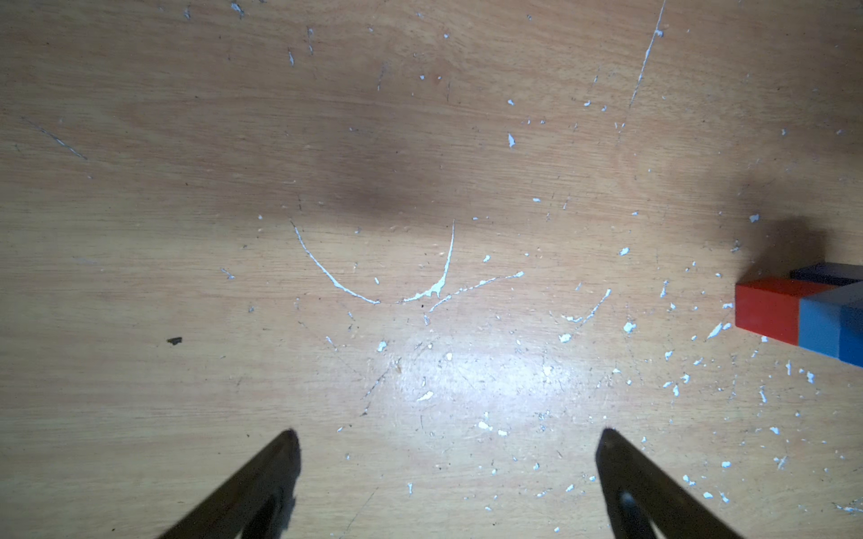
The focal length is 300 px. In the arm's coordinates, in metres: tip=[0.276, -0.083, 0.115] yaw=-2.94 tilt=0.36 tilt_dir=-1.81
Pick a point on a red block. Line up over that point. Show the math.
Red block: at (765, 298)
Where the gripper would land: (410, 325)
Error right in the picture: about 0.252 m
Error up in the picture: about 0.013 m
Picture right, in the arm's axes = (cos(yaw), sin(yaw)) = (cos(-2.94), sin(-2.94)) = (-0.980, -0.200)
Picture up, in the arm's axes = (-sin(yaw), cos(yaw)) = (0.200, -0.980)
Move = error right * picture right + error up * picture up = 0.252 * (-0.980, -0.200) + 0.013 * (0.200, -0.980) = (-0.244, -0.063) m
Target = tip + move = (0.276, -0.083) + (-0.244, -0.063) = (0.032, -0.146) m
Distance to move = sqrt((-0.244)^2 + (-0.063)^2) = 0.252 m
Already lined up (within 0.02 m)? 0.252 >= 0.02, so no
